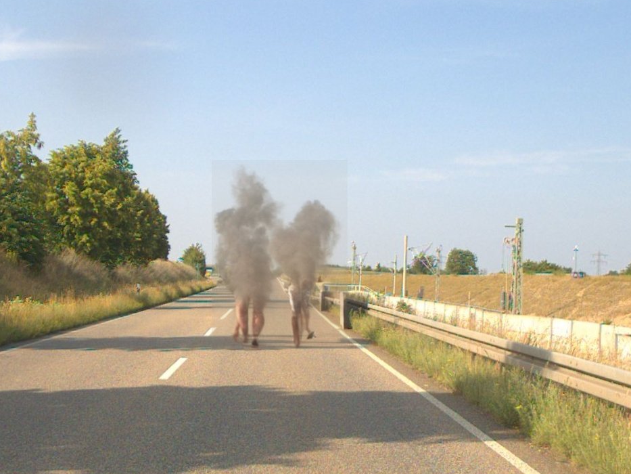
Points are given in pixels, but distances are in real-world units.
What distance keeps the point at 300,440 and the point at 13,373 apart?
7.80 metres

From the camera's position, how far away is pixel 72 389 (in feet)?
47.6

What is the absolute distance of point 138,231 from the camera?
252 feet

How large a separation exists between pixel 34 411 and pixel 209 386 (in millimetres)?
3465

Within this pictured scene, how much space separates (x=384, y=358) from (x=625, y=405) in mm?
11551

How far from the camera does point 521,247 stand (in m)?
71.5

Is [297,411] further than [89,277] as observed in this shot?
No

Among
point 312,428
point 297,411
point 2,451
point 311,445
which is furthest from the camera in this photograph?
point 297,411

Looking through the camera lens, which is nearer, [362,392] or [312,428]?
[312,428]

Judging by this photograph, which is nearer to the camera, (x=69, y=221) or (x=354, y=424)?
(x=354, y=424)

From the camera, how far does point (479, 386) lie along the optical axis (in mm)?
13849

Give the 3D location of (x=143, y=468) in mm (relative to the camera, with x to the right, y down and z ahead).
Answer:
(-1372, 1750, 8607)

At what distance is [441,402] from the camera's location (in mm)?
13705

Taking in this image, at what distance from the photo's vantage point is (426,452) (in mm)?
9667

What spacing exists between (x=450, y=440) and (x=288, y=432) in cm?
158

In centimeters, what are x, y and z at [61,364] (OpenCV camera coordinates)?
(-433, 206, 1843)

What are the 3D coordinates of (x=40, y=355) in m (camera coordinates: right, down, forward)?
(-5.21, 2.14, 20.55)

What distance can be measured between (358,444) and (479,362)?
223 inches

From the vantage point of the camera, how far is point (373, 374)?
17.7m

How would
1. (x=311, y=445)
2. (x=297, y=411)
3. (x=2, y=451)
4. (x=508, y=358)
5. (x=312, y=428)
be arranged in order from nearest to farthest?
(x=2, y=451), (x=311, y=445), (x=312, y=428), (x=297, y=411), (x=508, y=358)

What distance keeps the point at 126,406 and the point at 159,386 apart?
7.68 feet

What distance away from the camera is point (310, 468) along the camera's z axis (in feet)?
28.7

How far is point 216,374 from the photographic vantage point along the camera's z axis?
16.9m
